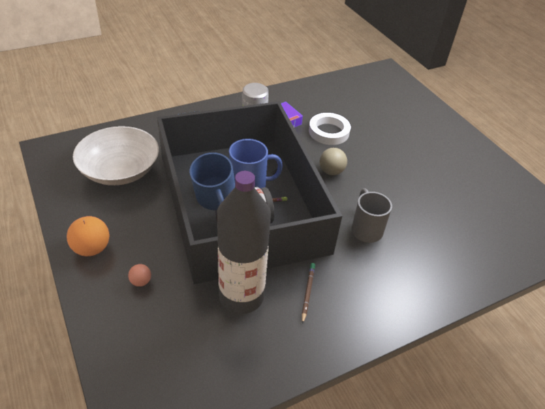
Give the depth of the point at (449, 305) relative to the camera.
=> 1.03 m
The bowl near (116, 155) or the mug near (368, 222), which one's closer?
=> the mug
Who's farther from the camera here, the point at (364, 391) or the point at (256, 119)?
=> the point at (364, 391)
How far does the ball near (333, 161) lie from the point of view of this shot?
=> 1.23 m
